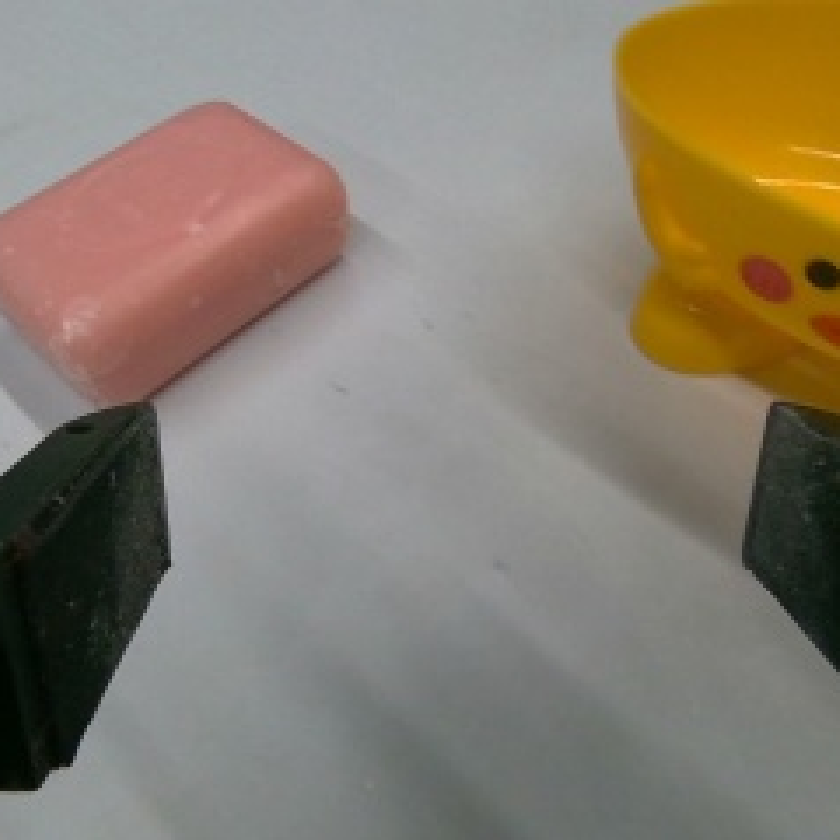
Question: Need the pink soap bar's length. (Unit: centimeters)
Answer: close to 7.6 cm

Question: How far is the pink soap bar from where the picture was taken, in centimeters?
Answer: The depth is 16.4 cm.

Question: Hey, how wide's the pink soap bar, in centimeters?
Answer: I'd estimate 5.2 cm.

